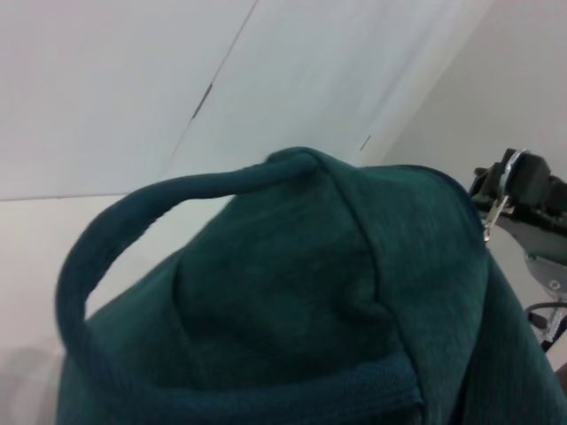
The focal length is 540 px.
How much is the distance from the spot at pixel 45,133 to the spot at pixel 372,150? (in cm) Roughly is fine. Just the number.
99

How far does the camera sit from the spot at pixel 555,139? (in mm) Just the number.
1375

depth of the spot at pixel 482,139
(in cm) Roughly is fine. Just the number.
142

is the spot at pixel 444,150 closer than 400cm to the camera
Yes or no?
Yes.

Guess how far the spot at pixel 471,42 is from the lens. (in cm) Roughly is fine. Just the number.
140

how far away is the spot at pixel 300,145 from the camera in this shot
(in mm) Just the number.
889

